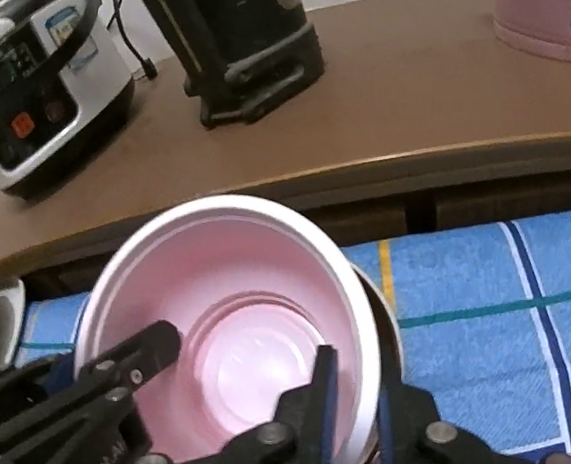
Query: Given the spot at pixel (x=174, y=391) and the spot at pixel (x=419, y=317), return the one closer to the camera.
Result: the spot at pixel (x=174, y=391)
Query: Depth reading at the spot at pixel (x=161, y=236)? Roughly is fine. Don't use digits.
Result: fifteen centimetres
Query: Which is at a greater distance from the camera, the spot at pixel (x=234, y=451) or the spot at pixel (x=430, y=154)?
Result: the spot at pixel (x=430, y=154)
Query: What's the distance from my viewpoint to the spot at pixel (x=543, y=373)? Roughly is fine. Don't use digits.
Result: fourteen centimetres
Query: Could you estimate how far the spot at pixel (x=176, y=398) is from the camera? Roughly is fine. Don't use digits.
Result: fifteen centimetres
